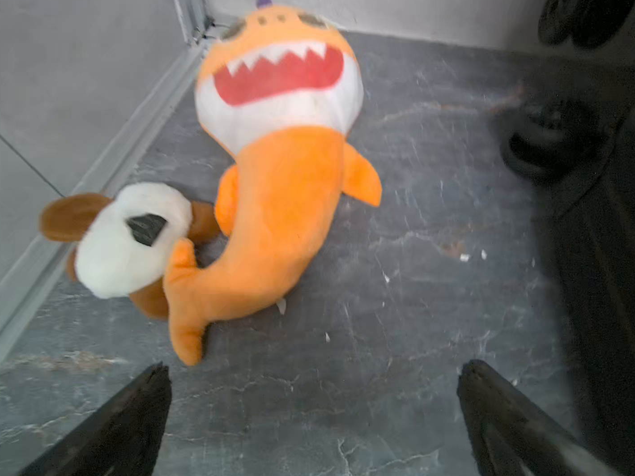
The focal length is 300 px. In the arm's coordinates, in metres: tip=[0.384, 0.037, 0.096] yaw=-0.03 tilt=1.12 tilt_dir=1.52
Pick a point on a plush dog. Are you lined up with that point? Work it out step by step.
Plush dog: pixel (127, 236)
Spot straight below the gripper: (312, 416)
Gap right in the picture ≈ -0.106 m
Gap up in the picture ≈ 0.079 m
Picture right, in the arm's axes = (cos(yaw), sin(yaw)) = (cos(-0.03), sin(-0.03)) = (1.000, -0.030)
Picture up, in the arm's axes = (-sin(yaw), cos(yaw)) = (0.030, 1.000)
Move = gap right * picture right + gap up * picture up = -0.106 * (1.000, -0.030) + 0.079 * (0.030, 1.000) = (-0.104, 0.082) m
Target = tip + move = (0.384, 0.037) + (-0.104, 0.082) = (0.280, 0.119) m
Distance to move = sqrt((-0.104)^2 + 0.082^2) = 0.132 m
Lined up (within 0.02 m)? 0.132 >= 0.02, so no
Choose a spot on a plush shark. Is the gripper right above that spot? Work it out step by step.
Plush shark: pixel (281, 166)
Spot straight below the gripper: (312, 416)
Gap right in the picture ≈ -0.017 m
Gap up in the picture ≈ 0.103 m
Picture right, in the arm's axes = (cos(yaw), sin(yaw)) = (cos(-0.03), sin(-0.03)) = (1.000, -0.030)
Picture up, in the arm's axes = (-sin(yaw), cos(yaw)) = (0.030, 1.000)
Move = gap right * picture right + gap up * picture up = -0.017 * (1.000, -0.030) + 0.103 * (0.030, 1.000) = (-0.014, 0.104) m
Target = tip + move = (0.384, 0.037) + (-0.014, 0.104) = (0.370, 0.141) m
Distance to move = sqrt((-0.014)^2 + 0.104^2) = 0.105 m
Lined up (within 0.02 m)? 0.105 >= 0.02, so no
